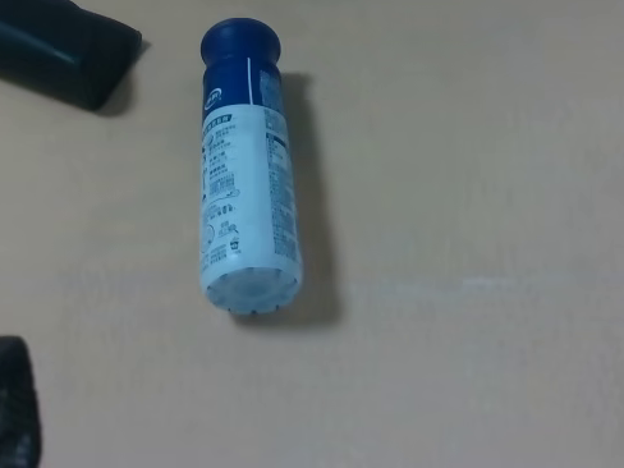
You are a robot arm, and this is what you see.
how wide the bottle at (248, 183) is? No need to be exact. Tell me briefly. Approximately 0.05 m.
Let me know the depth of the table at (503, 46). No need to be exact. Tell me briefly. Estimated at 0.55 m.
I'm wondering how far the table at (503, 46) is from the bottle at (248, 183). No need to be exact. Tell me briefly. Looks like 0.25 m.
